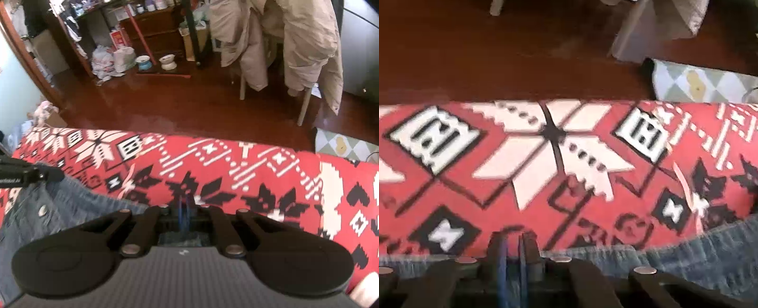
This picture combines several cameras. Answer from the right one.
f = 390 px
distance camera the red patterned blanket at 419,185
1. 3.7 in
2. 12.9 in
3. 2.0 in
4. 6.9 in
4. 6.9 in
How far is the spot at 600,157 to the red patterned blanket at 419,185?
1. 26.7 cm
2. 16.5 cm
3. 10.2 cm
3. 10.2 cm
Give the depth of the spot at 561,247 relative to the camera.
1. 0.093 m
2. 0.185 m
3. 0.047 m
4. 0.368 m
2. 0.185 m
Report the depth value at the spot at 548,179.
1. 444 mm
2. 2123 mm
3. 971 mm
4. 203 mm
4. 203 mm
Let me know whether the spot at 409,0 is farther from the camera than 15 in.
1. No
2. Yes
2. Yes
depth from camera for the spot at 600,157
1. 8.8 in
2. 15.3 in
1. 8.8 in
